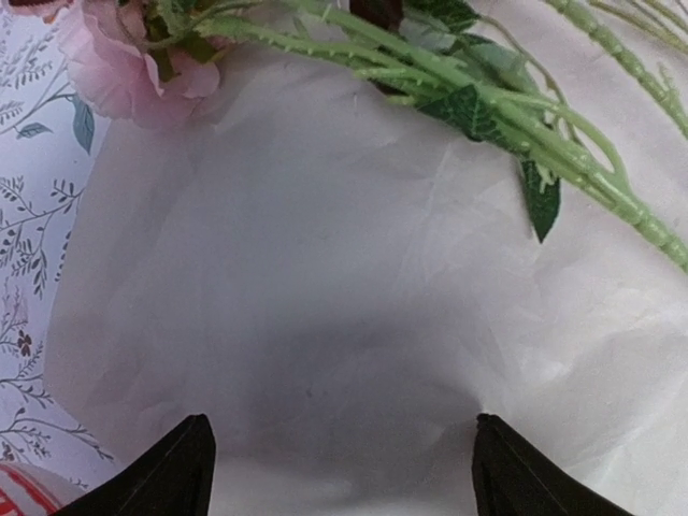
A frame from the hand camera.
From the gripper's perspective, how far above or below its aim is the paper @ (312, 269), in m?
0.038 m up.
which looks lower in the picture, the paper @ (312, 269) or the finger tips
The finger tips.
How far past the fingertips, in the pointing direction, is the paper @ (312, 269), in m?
0.029 m.
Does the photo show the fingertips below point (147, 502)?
No.
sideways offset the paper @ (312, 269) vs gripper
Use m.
0.009 m left.
